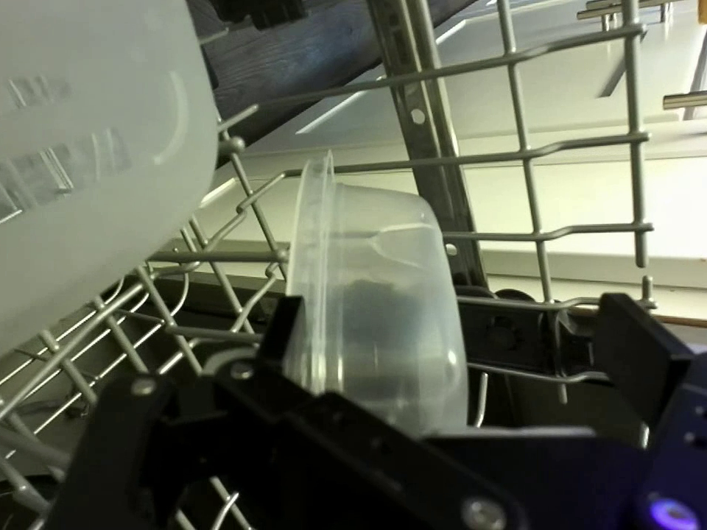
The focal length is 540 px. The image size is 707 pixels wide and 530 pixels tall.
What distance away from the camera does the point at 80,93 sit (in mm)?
118

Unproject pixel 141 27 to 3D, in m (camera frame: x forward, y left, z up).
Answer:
(0.134, 0.053, 0.059)

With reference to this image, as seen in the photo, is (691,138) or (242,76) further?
(242,76)

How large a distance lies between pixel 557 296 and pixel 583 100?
29.9cm

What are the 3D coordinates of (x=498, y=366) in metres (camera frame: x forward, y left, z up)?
(0.318, -0.085, -0.060)

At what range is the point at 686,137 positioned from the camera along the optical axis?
43.7 cm

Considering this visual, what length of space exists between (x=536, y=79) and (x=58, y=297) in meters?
0.66

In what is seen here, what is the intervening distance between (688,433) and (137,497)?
87 millimetres

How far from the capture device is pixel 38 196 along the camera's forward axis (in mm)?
107

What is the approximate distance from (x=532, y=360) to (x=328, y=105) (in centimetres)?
63.7

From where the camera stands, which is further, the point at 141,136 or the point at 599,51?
the point at 599,51

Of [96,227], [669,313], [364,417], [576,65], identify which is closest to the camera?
[364,417]

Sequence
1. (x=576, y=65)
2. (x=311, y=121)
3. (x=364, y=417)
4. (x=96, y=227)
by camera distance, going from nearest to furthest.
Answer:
(x=364, y=417), (x=96, y=227), (x=576, y=65), (x=311, y=121)

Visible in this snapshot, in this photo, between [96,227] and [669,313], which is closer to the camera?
[96,227]

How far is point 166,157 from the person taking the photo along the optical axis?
0.14 metres

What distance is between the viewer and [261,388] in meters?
0.11

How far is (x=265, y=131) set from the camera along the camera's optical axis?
32.85 inches

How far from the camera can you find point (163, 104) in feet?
0.46

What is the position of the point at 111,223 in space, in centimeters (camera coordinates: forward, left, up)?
(12.2, 5.4, 0.9)

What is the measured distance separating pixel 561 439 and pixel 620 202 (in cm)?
34.3

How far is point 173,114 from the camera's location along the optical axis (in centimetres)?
14.2

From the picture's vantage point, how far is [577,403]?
1.032 ft
